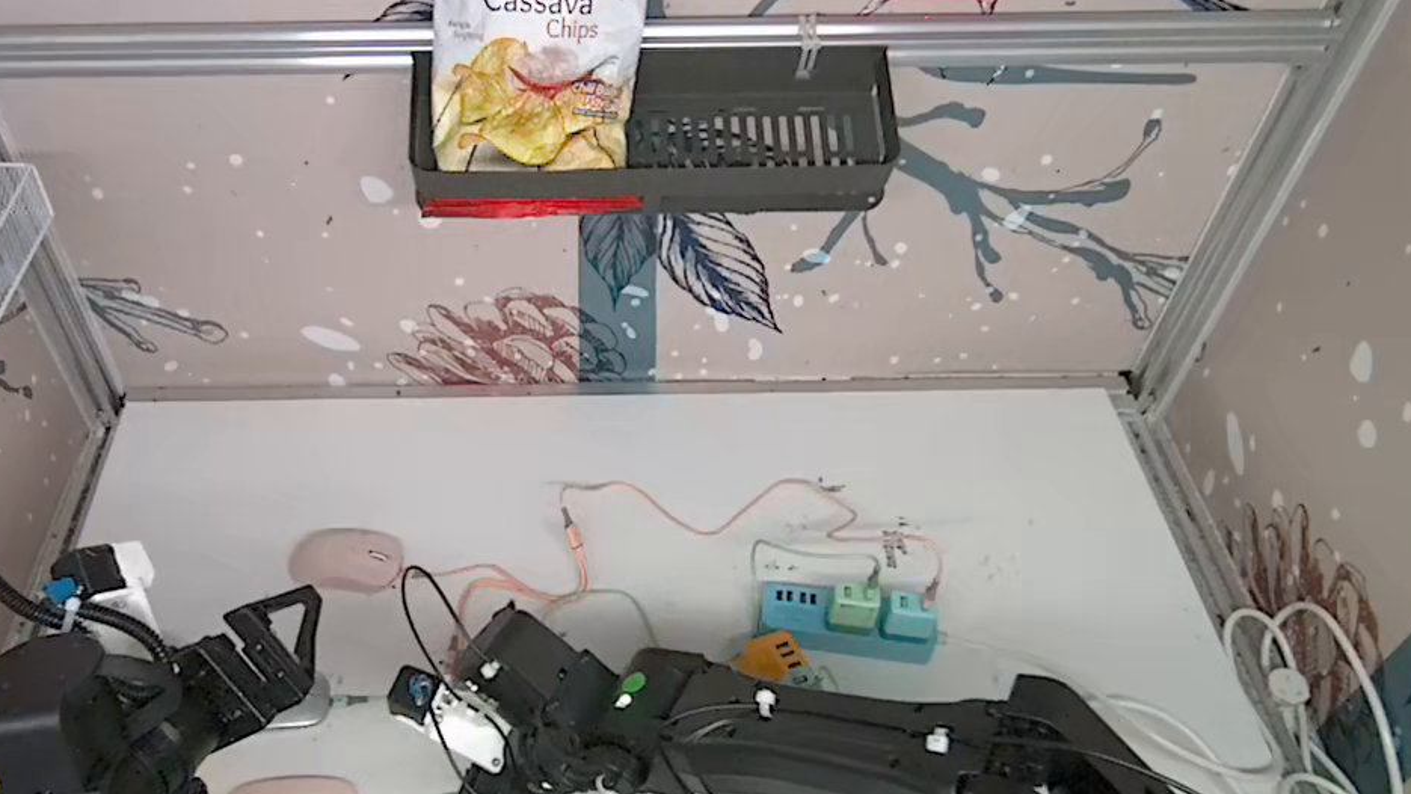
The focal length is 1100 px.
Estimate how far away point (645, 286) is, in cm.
119.1
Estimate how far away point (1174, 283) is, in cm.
117.7
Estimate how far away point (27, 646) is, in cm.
56.8
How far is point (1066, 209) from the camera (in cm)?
110.9
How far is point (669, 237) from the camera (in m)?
1.144
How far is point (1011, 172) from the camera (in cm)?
108.8
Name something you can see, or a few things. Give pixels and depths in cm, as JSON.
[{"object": "right rear frame post", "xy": [1200, 278], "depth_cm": 114.3}]
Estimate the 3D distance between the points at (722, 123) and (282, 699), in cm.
72.7
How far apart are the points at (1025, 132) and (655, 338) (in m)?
0.425
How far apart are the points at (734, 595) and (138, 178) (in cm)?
71.2
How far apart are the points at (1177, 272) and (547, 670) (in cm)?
89.0
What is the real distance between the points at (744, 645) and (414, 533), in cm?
34.4
